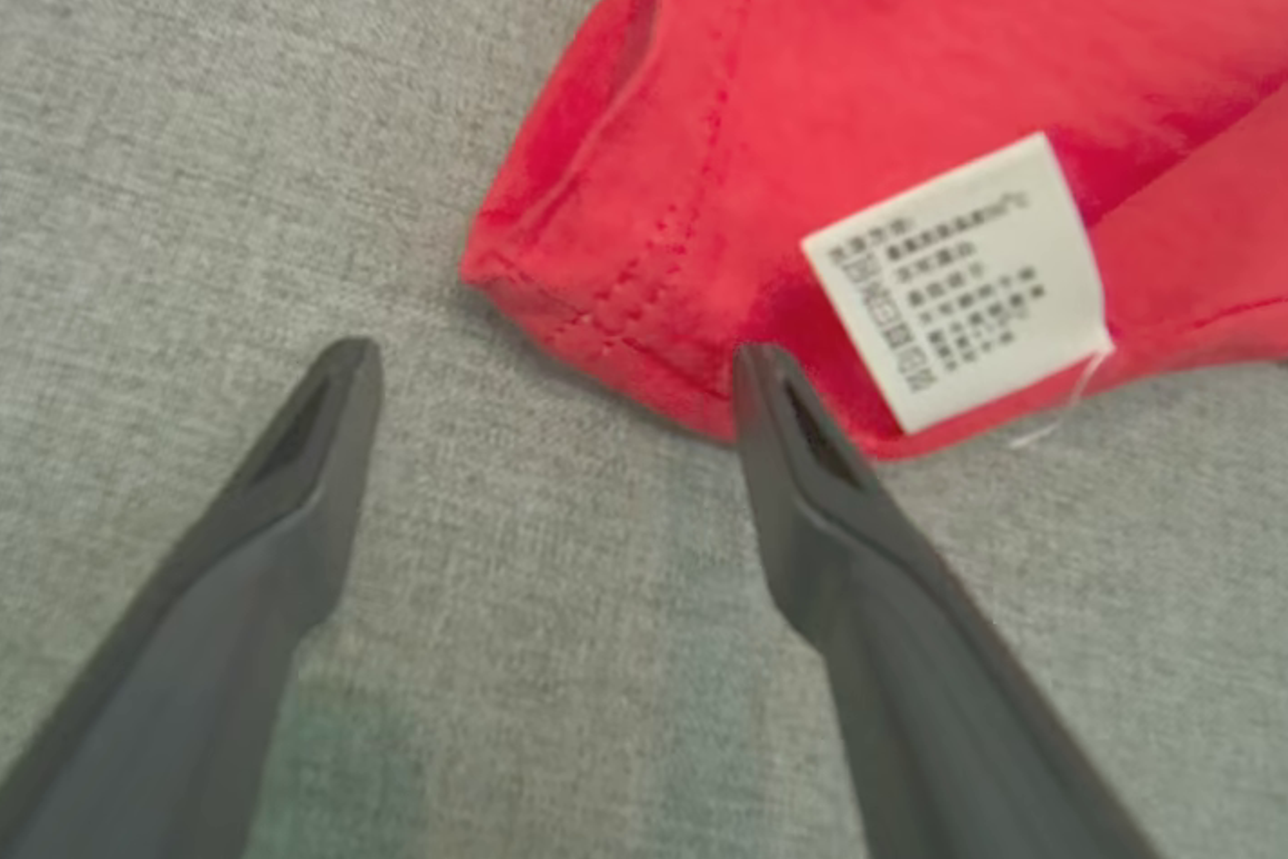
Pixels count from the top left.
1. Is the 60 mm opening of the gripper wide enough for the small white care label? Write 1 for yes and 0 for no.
1
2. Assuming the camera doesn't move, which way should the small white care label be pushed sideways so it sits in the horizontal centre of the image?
left
